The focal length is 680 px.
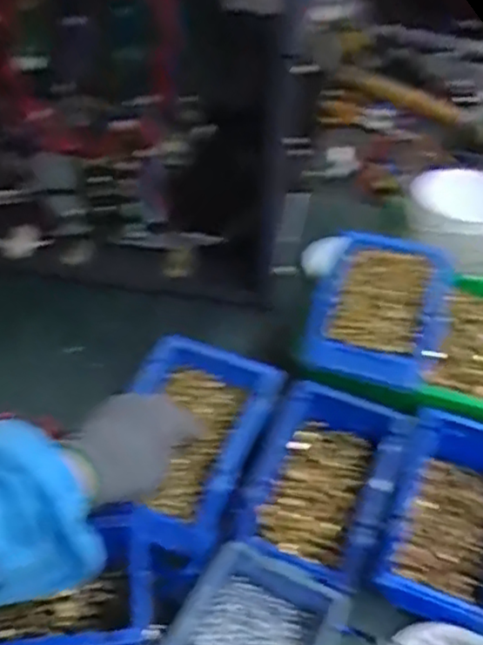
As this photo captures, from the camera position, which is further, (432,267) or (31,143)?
(31,143)

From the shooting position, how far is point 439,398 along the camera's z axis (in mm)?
630

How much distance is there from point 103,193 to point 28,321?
0.549ft

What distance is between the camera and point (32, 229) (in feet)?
2.691

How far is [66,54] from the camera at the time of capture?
0.680 meters

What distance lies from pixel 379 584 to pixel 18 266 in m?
0.554

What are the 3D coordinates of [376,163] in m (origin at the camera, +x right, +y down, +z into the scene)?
(0.193, -0.225, 1.019)

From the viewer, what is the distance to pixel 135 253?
0.839 metres

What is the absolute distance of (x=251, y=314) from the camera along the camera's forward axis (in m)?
0.780

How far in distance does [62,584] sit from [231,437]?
198 millimetres

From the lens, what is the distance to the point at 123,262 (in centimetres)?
84.5

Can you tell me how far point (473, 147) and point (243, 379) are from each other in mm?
667

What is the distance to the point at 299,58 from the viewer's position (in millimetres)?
617

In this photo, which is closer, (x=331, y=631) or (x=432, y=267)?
(x=331, y=631)

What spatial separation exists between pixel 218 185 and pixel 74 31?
200mm

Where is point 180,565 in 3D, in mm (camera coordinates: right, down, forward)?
(-48, 192, 520)

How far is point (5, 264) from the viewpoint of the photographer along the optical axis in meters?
0.817

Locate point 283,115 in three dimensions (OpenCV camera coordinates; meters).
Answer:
(0.037, -0.184, 0.639)

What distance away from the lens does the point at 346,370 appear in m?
0.626

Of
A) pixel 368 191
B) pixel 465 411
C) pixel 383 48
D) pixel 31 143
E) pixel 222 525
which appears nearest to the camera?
pixel 222 525

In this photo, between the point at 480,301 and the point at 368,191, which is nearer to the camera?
the point at 480,301

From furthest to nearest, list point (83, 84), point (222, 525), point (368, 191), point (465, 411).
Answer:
point (368, 191) > point (83, 84) > point (465, 411) > point (222, 525)

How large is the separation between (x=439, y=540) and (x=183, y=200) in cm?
44.5
